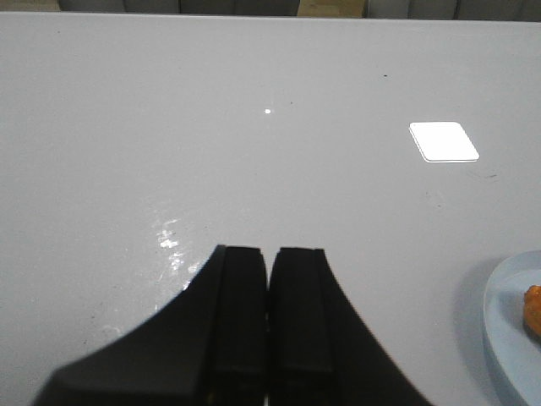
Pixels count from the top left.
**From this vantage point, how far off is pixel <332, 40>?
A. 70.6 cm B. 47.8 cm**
A.

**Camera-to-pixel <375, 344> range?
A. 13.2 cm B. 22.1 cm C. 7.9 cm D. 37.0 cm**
C.

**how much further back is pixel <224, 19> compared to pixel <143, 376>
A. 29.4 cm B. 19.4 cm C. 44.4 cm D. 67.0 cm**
D.

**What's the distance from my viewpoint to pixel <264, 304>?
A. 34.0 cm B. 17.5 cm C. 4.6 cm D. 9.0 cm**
D.

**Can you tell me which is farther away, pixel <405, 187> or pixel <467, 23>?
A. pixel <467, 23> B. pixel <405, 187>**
A.

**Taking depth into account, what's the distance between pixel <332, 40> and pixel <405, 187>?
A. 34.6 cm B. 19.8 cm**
A.

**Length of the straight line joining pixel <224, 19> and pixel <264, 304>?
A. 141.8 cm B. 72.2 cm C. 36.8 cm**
B.

